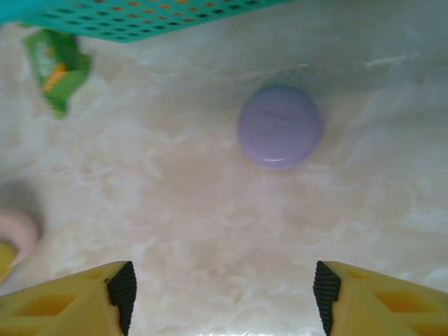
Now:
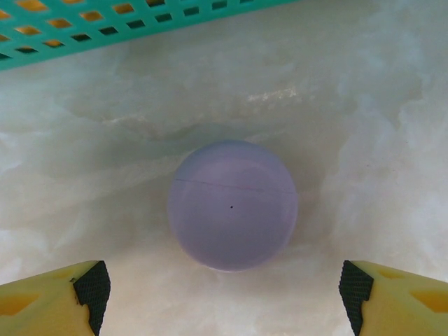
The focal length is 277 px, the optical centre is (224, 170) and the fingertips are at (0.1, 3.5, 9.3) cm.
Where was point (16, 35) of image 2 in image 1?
[169, 15]
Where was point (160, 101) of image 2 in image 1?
[246, 57]
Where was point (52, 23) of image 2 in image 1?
[189, 8]
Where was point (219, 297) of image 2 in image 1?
[261, 189]
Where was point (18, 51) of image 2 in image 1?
[170, 23]
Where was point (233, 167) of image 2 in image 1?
[281, 103]
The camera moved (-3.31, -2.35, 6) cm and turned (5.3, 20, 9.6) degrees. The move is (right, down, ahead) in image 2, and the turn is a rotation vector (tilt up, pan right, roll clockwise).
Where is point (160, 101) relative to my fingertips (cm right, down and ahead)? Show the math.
In image 1: (246, 57)
Lens distortion: small
Corrected for the turn = (246, 57) rotated by (-5.3, -20, -9.6) degrees = (131, 88)
Disparity in x = 131 − 160 = -29 px
Pixels from centre = 131 − 224 = -93 px
Depth = (focal length × move right − pixels from centre × move ahead) ÷ disparity = (277 × (-3.31) − (-93) × 6) ÷ (-29) = (-916.87 − (-558)) ÷ (-29) = -358.87 ÷ (-29) = 12.4 cm
Right of the camera = (x − centre x) × depth ÷ focal length = (160 − 224) × 12.4 ÷ 277 = -2.9 cm
Down from the camera = (y − centre y) × depth ÷ focal length = (101 − 170) × 12.4 ÷ 277 = -3.1 cm
From the fingertips = (right, down, depth) − fingertips = (-2.9, -3.1, 12.4) − (0.1, 3.5, 9.3) = (-3.0, -6.6, 3.1) cm
Between the fingers? no
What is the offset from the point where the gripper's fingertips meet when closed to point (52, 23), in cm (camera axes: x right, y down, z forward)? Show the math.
In image 1: (189, 8)
Lens distortion: too large to triangulate
Depth by eye ≈ 10.1 cm
Right of the camera ≈ -6.4 cm
Down from the camera ≈ -5.5 cm
From the fingertips = (right, down, depth) − fingertips = (-6.4, -5.5, 10.1) − (0.1, 3.5, 9.3) = (-6.5, -9.0, 0.8) cm
Between the fingers? no
